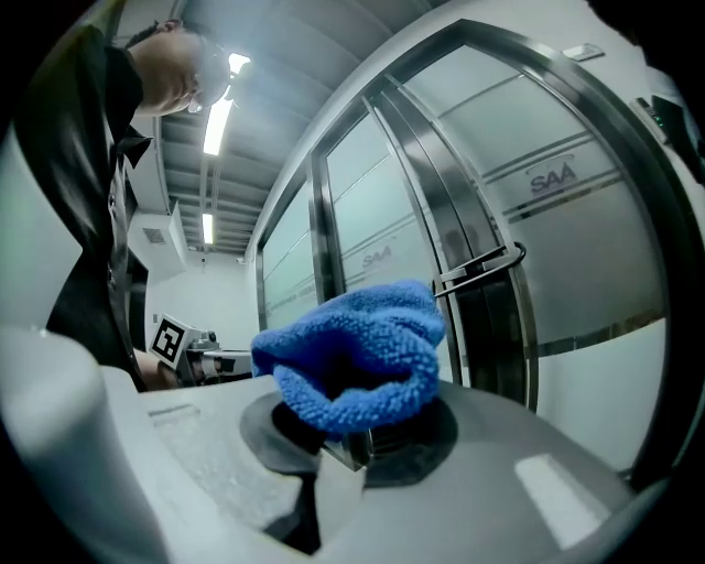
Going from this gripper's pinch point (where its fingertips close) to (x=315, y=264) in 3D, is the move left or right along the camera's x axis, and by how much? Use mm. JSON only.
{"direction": "left", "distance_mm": 252}

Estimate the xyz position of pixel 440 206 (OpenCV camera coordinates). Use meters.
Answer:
(0.343, -0.299, 0.586)

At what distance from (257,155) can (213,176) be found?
2.673ft

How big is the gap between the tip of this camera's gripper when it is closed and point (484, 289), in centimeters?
57.1

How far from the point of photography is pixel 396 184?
0.75 meters

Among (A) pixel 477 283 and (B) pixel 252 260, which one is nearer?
(A) pixel 477 283

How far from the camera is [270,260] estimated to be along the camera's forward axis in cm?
236.1

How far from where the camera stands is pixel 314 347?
0.236 feet

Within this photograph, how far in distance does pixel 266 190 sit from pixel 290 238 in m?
1.65

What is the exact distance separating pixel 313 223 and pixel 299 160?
3.802 ft

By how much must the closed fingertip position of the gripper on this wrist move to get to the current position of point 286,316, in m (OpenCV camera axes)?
(-0.742, 0.342, 1.658)

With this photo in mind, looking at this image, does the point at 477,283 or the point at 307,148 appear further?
the point at 307,148

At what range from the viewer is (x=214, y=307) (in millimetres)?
3332

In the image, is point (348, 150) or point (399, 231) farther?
point (348, 150)

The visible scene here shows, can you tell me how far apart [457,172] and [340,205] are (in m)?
0.75

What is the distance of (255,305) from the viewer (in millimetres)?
2867

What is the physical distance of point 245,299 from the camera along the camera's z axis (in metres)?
3.77

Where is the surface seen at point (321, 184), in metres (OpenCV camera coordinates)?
(-0.274, -0.815, 1.264)

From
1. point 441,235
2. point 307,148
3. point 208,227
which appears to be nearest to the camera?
point 441,235

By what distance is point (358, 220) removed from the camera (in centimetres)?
94.7

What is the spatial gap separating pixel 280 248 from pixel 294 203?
0.61 meters

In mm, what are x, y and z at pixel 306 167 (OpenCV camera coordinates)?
(-435, -1052, 1331)

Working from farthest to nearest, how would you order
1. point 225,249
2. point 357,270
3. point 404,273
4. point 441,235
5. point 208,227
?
point 225,249, point 208,227, point 357,270, point 404,273, point 441,235

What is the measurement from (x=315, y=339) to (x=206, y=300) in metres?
4.85

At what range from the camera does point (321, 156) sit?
4.322 feet

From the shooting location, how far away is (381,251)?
0.81 m

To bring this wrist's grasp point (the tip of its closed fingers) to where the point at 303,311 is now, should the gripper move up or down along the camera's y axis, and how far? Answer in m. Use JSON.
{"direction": "down", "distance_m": 0.216}
